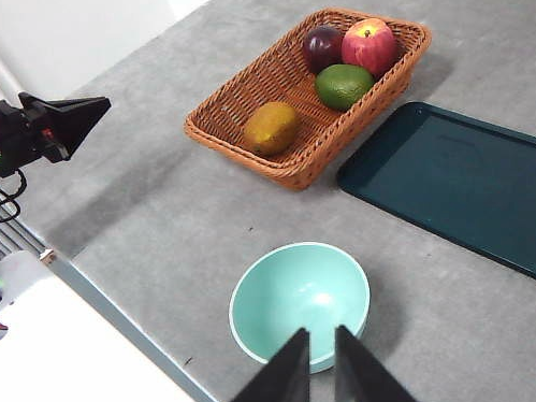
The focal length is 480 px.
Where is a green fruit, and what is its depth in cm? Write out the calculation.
Position in the image: (341, 85)
Endpoints: (323, 102), (358, 67)
Size in the image = √((358 - 323)² + (102 - 67)²) = 49 px
Physical size ≈ 6.0 cm
Distance from the camera = focal length × physical size / size in the image = 480 × 6.0 / 49 = 58.8 cm
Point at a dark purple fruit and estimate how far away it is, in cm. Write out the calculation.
Position in the image: (322, 45)
Endpoints: (304, 55), (342, 38)
Size in the image = √((342 - 304)² + (55 - 38)²) = 42 px
Physical size ≈ 5.4 cm
Distance from the camera = focal length × physical size / size in the image = 480 × 5.4 / 42 = 61.7 cm
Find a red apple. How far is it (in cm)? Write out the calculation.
Position in the image: (370, 45)
Endpoints: (346, 33), (396, 57)
Size in the image = √((396 - 346)² + (57 - 33)²) = 55 px
Physical size ≈ 6.9 cm
Distance from the camera = focal length × physical size / size in the image = 480 × 6.9 / 55 = 60.2 cm
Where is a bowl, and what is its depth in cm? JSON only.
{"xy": [307, 286], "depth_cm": 45.4}
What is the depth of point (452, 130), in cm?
56.4
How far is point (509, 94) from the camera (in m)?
0.589
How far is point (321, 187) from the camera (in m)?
0.556
